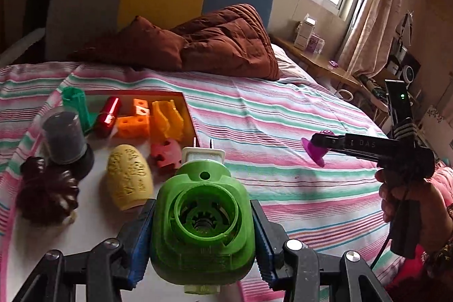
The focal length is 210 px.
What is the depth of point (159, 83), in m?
0.361
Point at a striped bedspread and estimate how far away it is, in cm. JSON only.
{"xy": [260, 148], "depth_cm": 31.2}
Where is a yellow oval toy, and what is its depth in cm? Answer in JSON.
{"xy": [129, 174], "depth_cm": 18.2}
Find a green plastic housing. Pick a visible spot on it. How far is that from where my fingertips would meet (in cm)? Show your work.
Where the fingertips would meet: pixel (201, 203), depth ≈ 13.1 cm
Green plastic housing: pixel (202, 243), depth ≈ 7.7 cm
Forward = object depth - fingertip depth = 7.7 - 13.1 = -5.4 cm
Right of the fingertips ≈ 0.1 cm
Down from the fingertips ≈ 0.3 cm
Straight-line distance = √(forward² + right² + down²) = √((-5.4)² + 0.1² + 0.3²) = 5.4 cm
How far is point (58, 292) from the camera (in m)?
0.047
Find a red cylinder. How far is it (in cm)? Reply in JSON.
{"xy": [102, 127], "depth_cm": 23.0}
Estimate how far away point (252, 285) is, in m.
0.154
